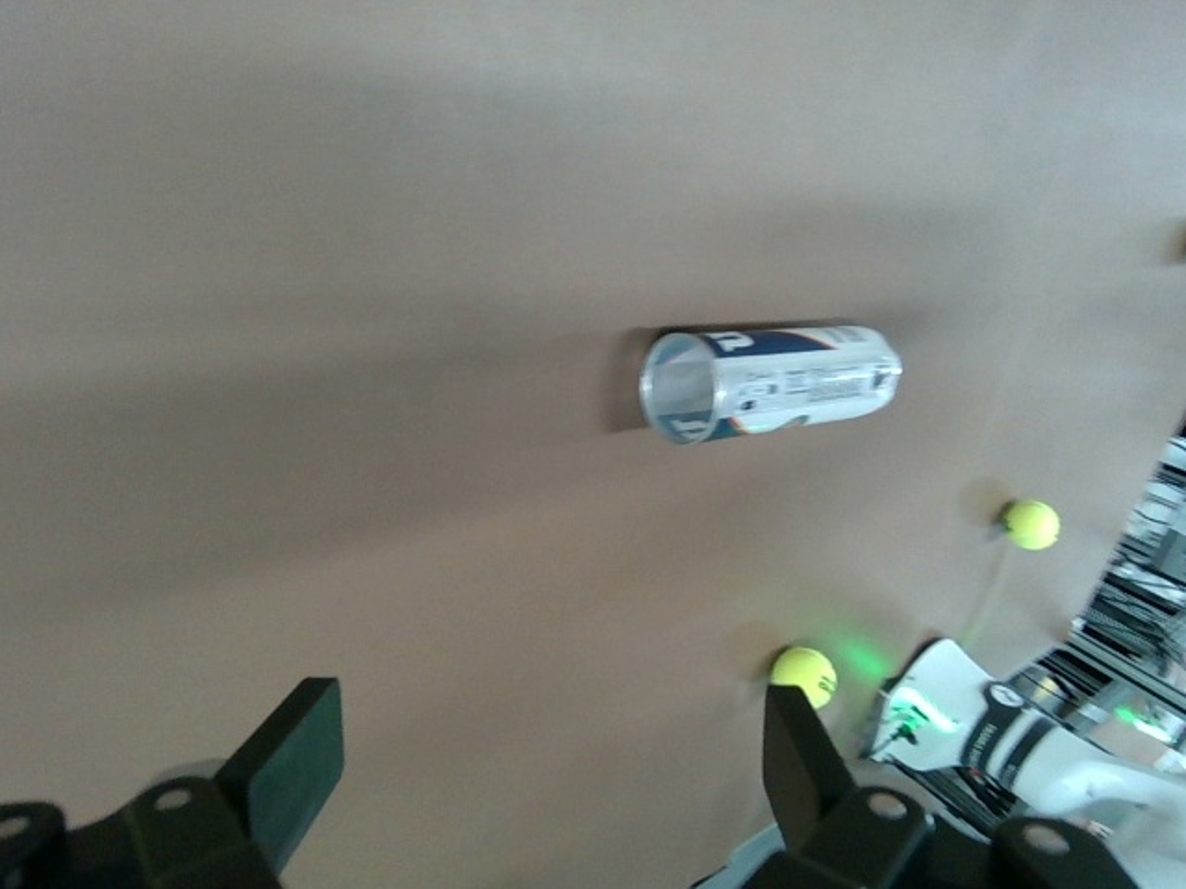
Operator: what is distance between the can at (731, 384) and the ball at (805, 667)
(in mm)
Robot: 431
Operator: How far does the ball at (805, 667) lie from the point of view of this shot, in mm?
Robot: 767
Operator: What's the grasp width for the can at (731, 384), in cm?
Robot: 7.0
